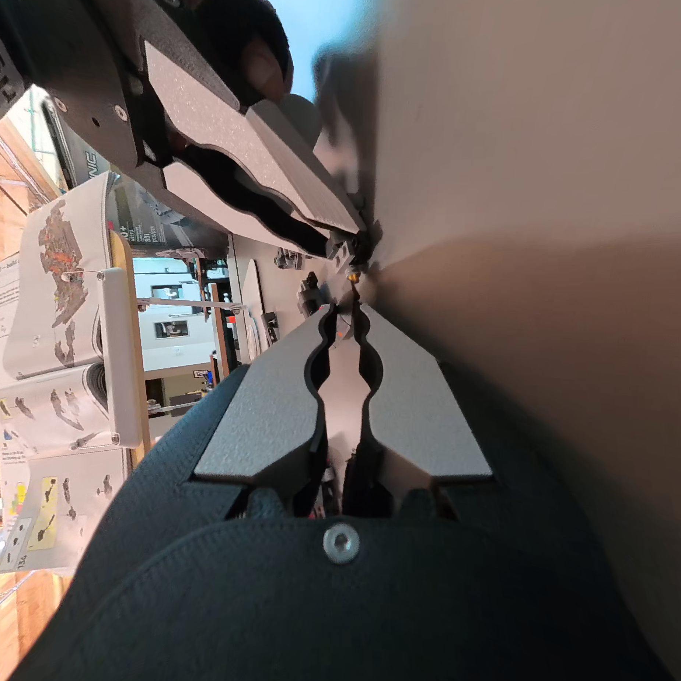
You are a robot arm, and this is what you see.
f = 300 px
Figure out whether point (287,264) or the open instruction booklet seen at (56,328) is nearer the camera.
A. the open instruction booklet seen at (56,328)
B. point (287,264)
B
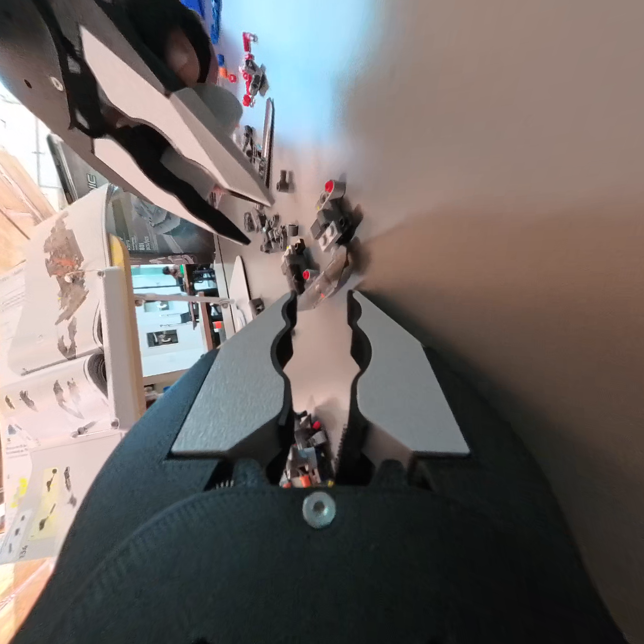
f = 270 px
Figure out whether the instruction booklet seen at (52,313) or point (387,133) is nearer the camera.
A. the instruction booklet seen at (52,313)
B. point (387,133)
B
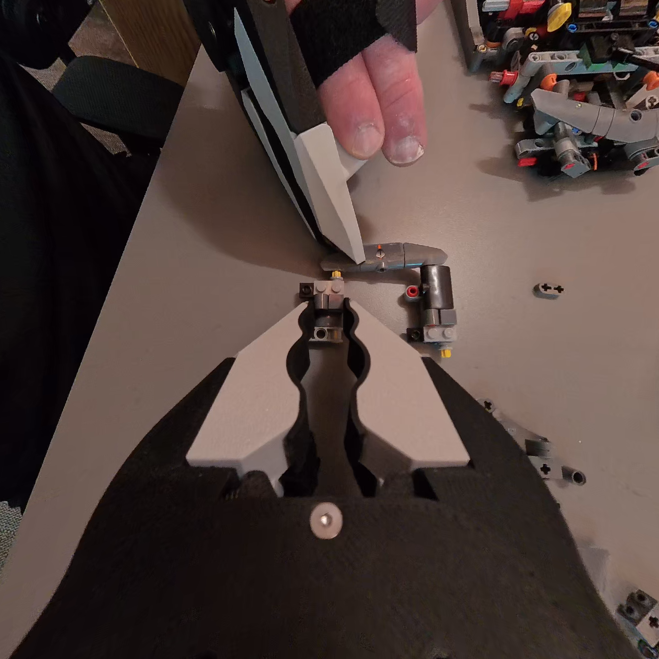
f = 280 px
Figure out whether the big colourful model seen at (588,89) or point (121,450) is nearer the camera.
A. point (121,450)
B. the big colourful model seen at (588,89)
A
